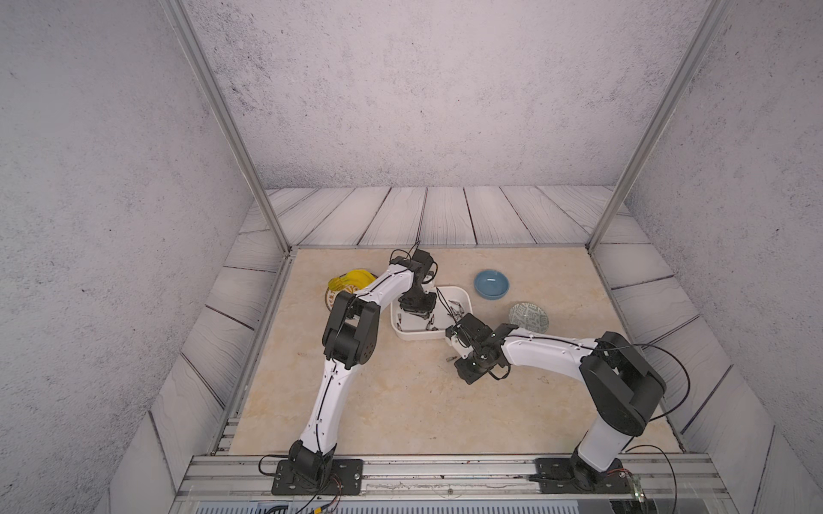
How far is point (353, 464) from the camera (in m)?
0.759
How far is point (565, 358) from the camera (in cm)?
52.6
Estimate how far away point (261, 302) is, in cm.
110.6
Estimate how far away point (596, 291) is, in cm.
110.2
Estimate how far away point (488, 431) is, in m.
0.816
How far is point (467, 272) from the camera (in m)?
1.154
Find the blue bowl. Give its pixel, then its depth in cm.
(492, 285), 109.2 cm
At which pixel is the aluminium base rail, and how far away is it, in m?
(654, 478), 0.754 m
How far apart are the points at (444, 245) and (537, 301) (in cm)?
40.7
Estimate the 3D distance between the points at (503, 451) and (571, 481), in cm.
15.2
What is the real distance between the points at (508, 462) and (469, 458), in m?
0.093
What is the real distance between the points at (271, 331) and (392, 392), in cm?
43.8
